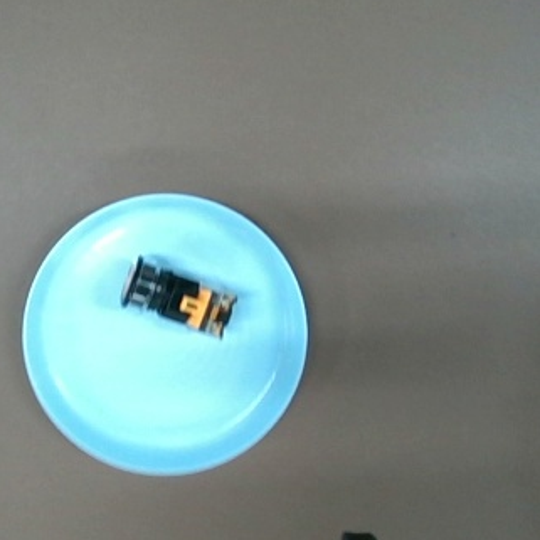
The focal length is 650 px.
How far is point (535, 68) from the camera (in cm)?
42.1
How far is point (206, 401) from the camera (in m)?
0.446
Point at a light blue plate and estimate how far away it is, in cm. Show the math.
Location: (158, 397)
Opposite edges: (24, 333), (307, 333)
Apparent span = 307 − 24 = 283 px
True span ≈ 18.5 cm
Distance from the camera = focal length × true span / apparent span = 650 × 18.5 / 283 = 42.5 cm
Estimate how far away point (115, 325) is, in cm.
43.3
